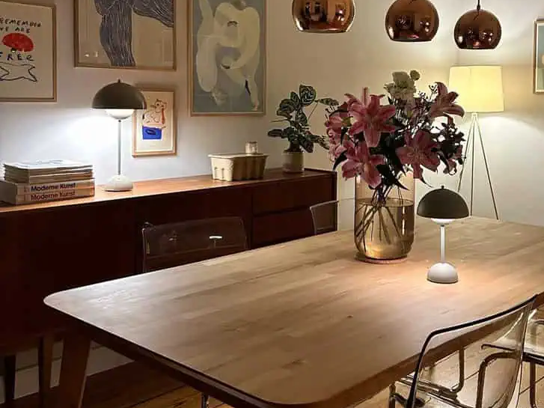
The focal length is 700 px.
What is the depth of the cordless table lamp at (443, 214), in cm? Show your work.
Endpoints: (439, 187), (453, 283)
Real span ~ 30.2 cm
Span in the image = sqrt((453 - 439)**2 + (283 - 187)**2) = 97 px
Distance = focal length * real span / span in the image = 700 * 30.2 / 97 = 217.9 cm
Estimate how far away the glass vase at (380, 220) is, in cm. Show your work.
Endpoints: (404, 177), (404, 257)
Real span ~ 27.6 cm
Span in the image = 257 - 177 = 80 px
Distance = focal length * real span / span in the image = 700 * 27.6 / 80 = 241.5 cm
